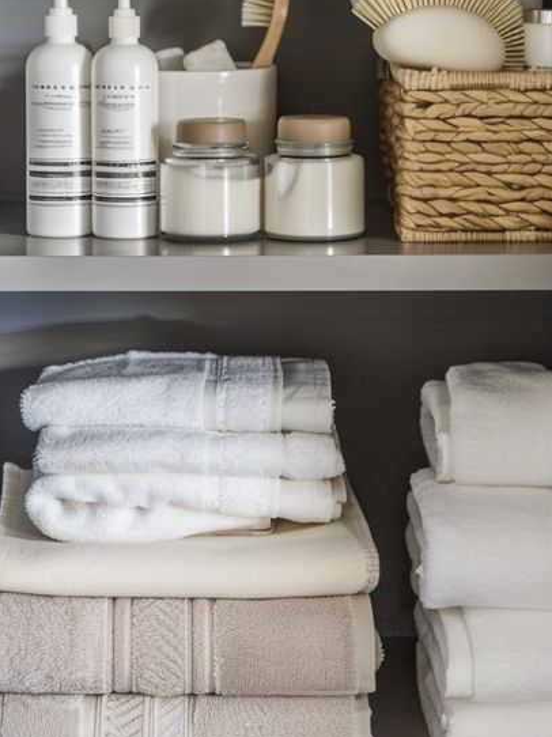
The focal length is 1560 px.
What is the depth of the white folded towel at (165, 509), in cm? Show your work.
Edges: (24, 509), (342, 509)
True span ≈ 26.4 cm
Apparent span = 342 - 24 = 318 px
Depth = focal length * true span / apparent span = 1560 * 26.4 / 318 = 129.5 cm
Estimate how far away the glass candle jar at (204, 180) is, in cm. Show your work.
Edges: (210, 118), (210, 242)
True span ≈ 10.4 cm
Apparent span = 242 - 118 = 124 px
Depth = focal length * true span / apparent span = 1560 * 10.4 / 124 = 130.8 cm
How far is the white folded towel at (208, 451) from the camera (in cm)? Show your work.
Edges: (35, 451), (342, 457)
True span ≈ 25.6 cm
Apparent span = sqrt((342 - 35)^2 + (457 - 451)^2) = 307 px
Depth = focal length * true span / apparent span = 1560 * 25.6 / 307 = 130.1 cm
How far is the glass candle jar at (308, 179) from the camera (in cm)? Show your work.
Edges: (313, 116), (313, 243)
True span ≈ 10.7 cm
Apparent span = 243 - 116 = 127 px
Depth = focal length * true span / apparent span = 1560 * 10.7 / 127 = 131.4 cm
